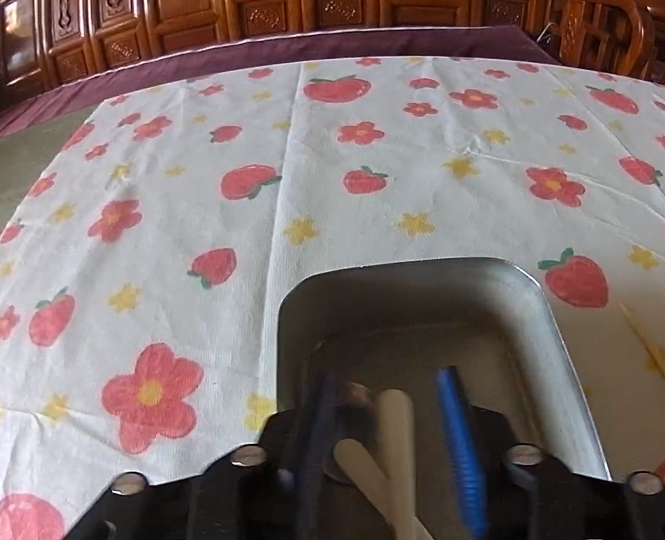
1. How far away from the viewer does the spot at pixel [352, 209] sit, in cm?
30.3cm
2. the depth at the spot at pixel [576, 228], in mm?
271mm
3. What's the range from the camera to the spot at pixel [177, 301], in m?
0.259m
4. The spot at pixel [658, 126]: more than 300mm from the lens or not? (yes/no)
Yes
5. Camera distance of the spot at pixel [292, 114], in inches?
16.5in
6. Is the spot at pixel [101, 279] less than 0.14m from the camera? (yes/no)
No
